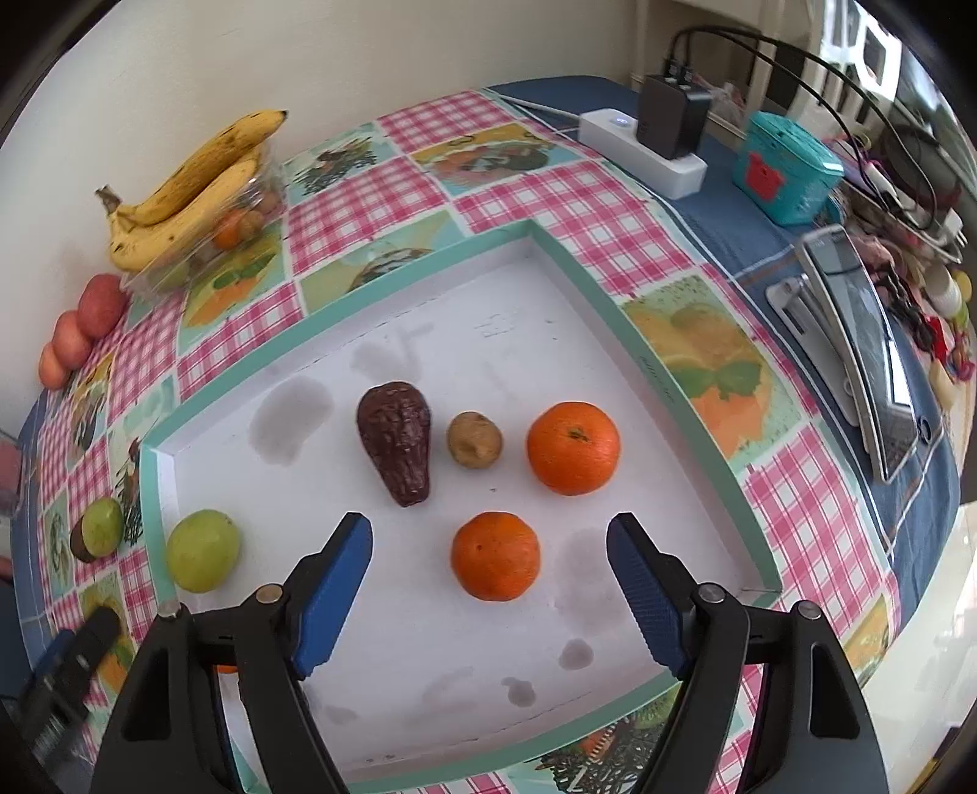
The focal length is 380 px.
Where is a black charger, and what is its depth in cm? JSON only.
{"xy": [646, 143], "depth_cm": 20.6}
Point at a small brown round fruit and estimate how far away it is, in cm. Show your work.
Location: (475, 440)
Edge pixels: (475, 411), (475, 469)
Apparent span = 469 - 411 = 58 px
Physical span ≈ 2.4 cm
Depth = focal length × physical span / apparent span = 380 × 2.4 / 58 = 15.7 cm
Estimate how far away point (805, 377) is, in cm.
16.4
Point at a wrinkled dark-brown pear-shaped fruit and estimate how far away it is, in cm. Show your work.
Location: (397, 440)
Edge pixels: (382, 385), (421, 502)
Apparent span = √((421 - 382)² + (502 - 385)²) = 123 px
Physical span ≈ 5.1 cm
Depth = focal length × physical span / apparent span = 380 × 5.1 / 123 = 15.8 cm
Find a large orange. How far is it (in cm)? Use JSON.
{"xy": [573, 447], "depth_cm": 13.4}
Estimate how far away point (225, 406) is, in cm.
18.5
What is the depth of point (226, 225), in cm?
22.4
